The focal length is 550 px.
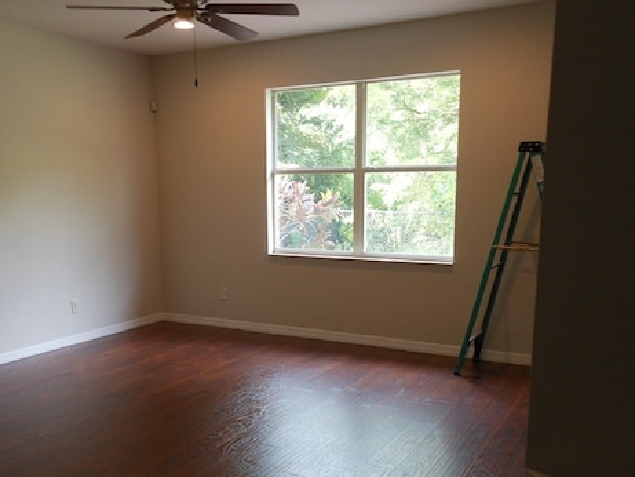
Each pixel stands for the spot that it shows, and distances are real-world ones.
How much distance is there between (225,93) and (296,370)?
109 inches

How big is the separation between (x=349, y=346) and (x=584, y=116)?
14.0 ft

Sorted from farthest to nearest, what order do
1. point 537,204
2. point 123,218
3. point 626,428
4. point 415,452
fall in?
point 123,218 → point 537,204 → point 415,452 → point 626,428

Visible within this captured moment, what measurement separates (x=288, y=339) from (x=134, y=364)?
1480 mm

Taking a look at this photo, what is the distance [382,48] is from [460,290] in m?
2.09

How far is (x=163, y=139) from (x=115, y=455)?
374cm

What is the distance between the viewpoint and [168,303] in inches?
234

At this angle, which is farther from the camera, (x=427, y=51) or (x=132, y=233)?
(x=132, y=233)

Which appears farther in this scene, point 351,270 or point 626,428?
point 351,270

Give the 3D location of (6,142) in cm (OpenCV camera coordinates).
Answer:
(-252, -78, 433)

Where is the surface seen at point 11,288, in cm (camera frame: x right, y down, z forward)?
(-254, 41, 438)

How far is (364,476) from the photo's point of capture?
2.64 meters

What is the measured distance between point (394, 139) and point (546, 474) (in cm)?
413

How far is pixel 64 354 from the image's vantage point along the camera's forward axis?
4579 millimetres

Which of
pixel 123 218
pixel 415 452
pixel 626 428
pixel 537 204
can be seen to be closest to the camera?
pixel 626 428

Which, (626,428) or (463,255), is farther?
(463,255)

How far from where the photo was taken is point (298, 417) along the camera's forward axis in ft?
11.0

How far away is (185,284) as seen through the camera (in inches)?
229

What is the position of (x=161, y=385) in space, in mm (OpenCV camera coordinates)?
(-1128, 1063, 3873)

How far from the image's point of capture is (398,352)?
481 cm

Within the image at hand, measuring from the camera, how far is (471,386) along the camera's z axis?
13.0 feet

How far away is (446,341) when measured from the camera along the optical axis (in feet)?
15.5

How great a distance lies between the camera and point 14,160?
4.40m
